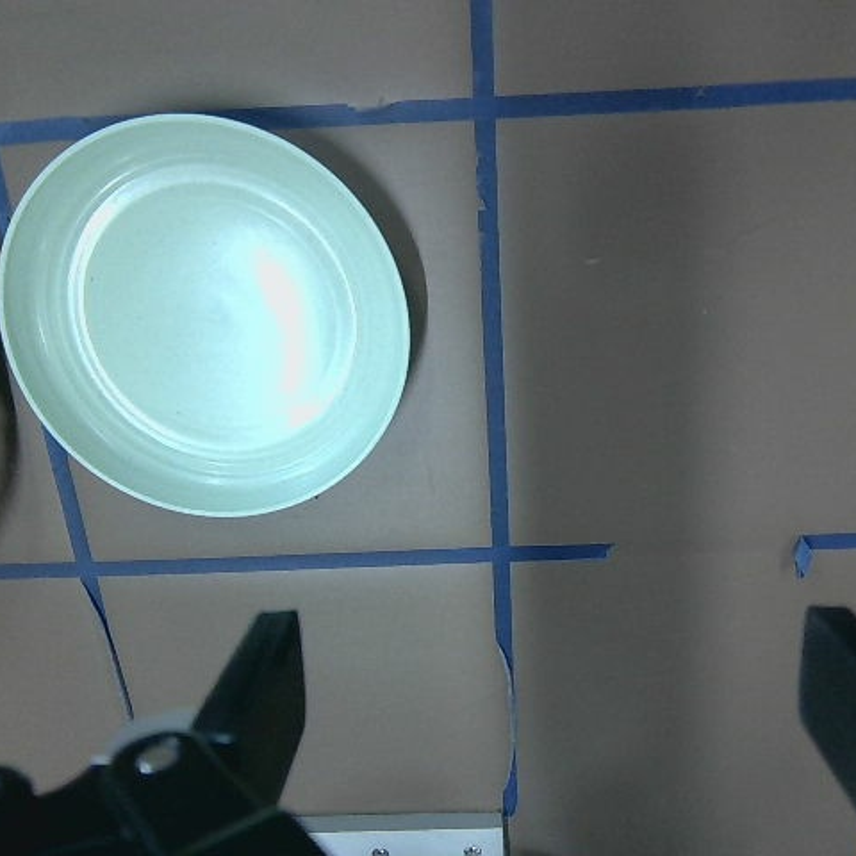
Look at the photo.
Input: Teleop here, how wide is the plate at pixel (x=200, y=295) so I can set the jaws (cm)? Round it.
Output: 20 cm
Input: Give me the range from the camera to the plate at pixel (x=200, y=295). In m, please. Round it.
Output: 0.41 m
